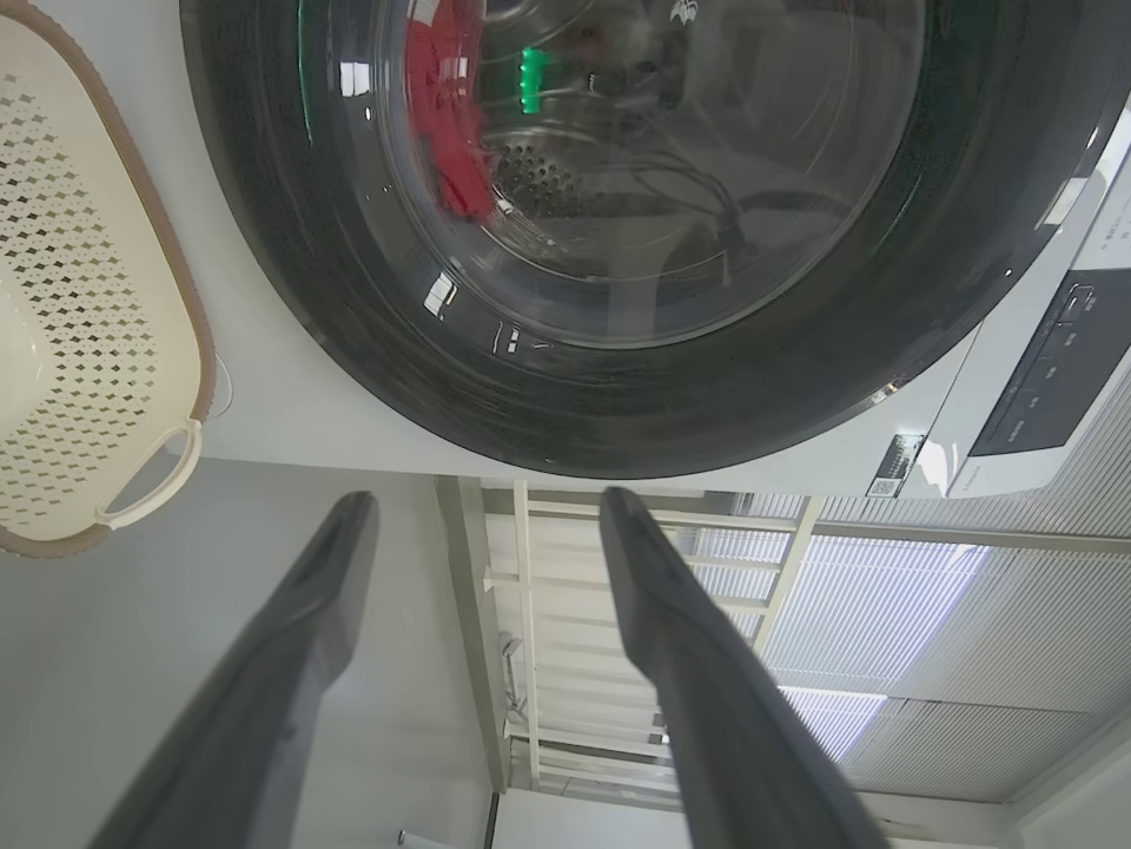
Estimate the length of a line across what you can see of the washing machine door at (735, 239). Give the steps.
Physical size ≈ 46.1 cm
Edges: (246, 239), (1046, 239)
Apparent size = 1046 - 246 = 800 px
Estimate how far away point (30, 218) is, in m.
0.407
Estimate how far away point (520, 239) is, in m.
0.429
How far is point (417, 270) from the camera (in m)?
0.398
